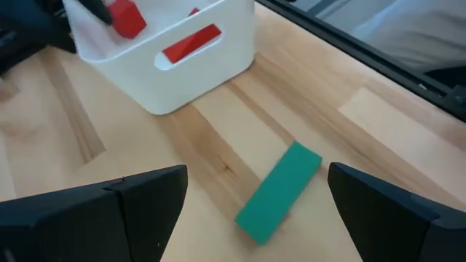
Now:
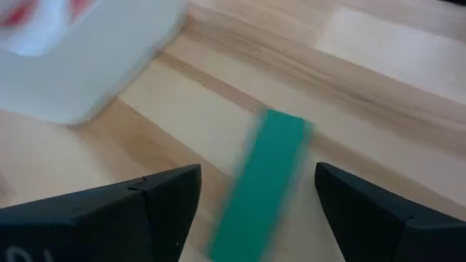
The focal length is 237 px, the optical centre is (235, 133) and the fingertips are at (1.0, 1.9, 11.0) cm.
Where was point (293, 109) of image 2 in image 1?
[310, 145]
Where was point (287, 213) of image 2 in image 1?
[295, 214]
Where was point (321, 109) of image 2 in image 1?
[330, 151]
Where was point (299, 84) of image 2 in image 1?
[320, 130]
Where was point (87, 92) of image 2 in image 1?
[176, 98]
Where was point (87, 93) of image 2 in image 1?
[176, 98]
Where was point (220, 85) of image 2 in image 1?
[266, 116]
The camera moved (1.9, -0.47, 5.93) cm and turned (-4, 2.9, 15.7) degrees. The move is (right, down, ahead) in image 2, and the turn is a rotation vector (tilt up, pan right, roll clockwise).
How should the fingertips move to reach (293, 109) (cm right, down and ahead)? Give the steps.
Match in image 1: (310, 145)
Lens distortion: small
Corrected for the turn = (310, 145) rotated by (4, -2.9, -15.7) degrees = (295, 110)
Shift in x = 295 - 293 = 2 px, too small to triangulate
Depth: about 12.1 cm
Right of the camera = (x - centre x) * depth / focal length = (293 - 235) * 12.1 / 237 = 3.0 cm
Down from the camera = (y - centre y) * depth / focal length = (109 - 133) * 12.1 / 237 = -1.2 cm
Offset = (right, down, depth) - fingertips = (3.0, -1.2, 12.1) - (1.0, 1.9, 11.0) = (2.0, -3.1, 1.1) cm
Is that point where the fingertips would close? no
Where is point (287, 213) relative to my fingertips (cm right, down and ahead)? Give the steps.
Match in image 1: (295, 214)
Lens distortion: small
Corrected for the turn = (295, 214) rotated by (4, -2.9, -15.7) degrees = (298, 178)
Shift in y = 178 - 213 = -35 px
Pixels from centre = 178 - 133 = 45 px
Depth = (focal length * move down - pixels from centre * move ahead) / shift = (237 * (-0.47) - 45 * 5.93) / (-35) = (-111.39 - 266.85) / (-35) = -378.24 / (-35) = 10.8 cm
Right of the camera = (x - centre x) * depth / focal length = (287 - 235) * 10.8 / 237 = 2.4 cm
Down from the camera = (y - centre y) * depth / focal length = (213 - 133) * 10.8 / 237 = 3.6 cm
Offset = (right, down, depth) - fingertips = (2.4, 3.6, 10.8) - (1.0, 1.9, 11.0) = (1.4, 1.7, -0.2) cm
Is that point where the fingertips would close? maybe
